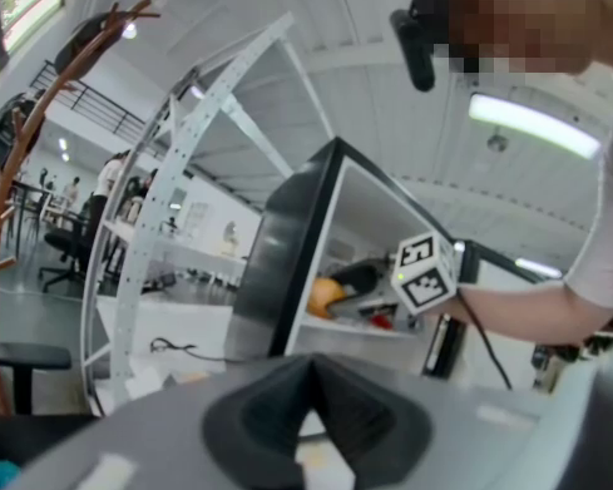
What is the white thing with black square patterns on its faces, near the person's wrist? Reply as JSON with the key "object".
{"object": "cube with printed markers"}
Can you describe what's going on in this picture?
This is a wide, distorted view of a bright indoor workspace, with a person on the right reaching an arm forward near an open, dark-edged box-like cabinet holding a few items. A white metal frame stands on the left, and people and office chairs can be seen in the background. Dark gripper tips show at the bottom edge.
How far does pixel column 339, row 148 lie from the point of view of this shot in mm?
242 millimetres
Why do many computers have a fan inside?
The fan moves air over the hot parts to keep them from overheating.
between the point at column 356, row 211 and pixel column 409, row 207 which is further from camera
the point at column 356, row 211
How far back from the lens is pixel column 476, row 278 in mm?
346 millimetres
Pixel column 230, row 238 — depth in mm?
4037 millimetres
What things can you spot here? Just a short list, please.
White metal frame, open cabinet, patterned cube, round orange object, cables, office chairs, ceiling lights, people
